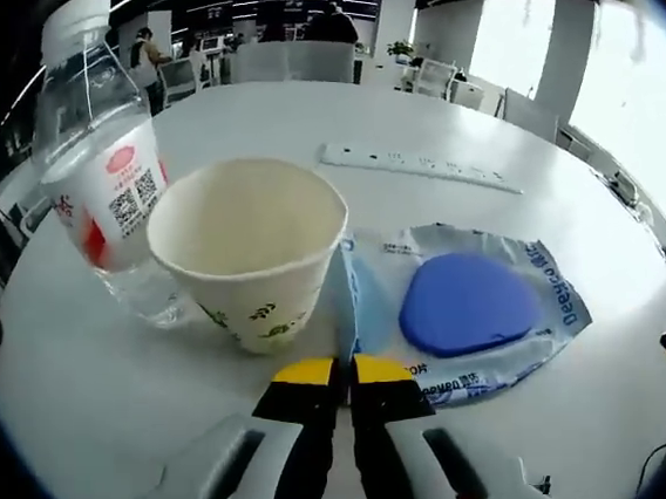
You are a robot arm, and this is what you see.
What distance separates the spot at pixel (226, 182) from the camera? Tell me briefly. It's 101 mm away.
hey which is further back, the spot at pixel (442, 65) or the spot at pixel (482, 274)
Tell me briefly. The spot at pixel (442, 65) is the farther one.
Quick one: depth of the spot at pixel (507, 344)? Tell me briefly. Maybe 123 mm.
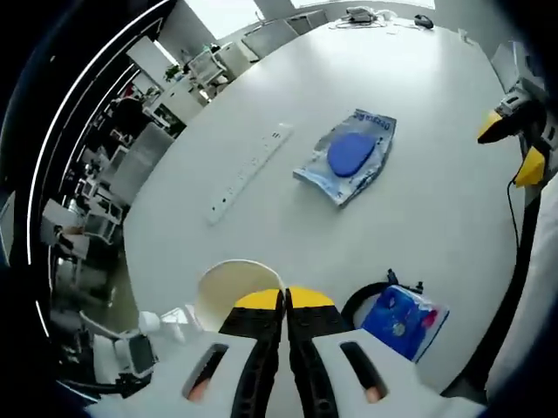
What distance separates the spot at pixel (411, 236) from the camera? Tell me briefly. It's 224 mm away.
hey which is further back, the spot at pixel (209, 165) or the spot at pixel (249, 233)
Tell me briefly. The spot at pixel (209, 165) is the farther one.
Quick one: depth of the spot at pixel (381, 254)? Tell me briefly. Maybe 236 mm.
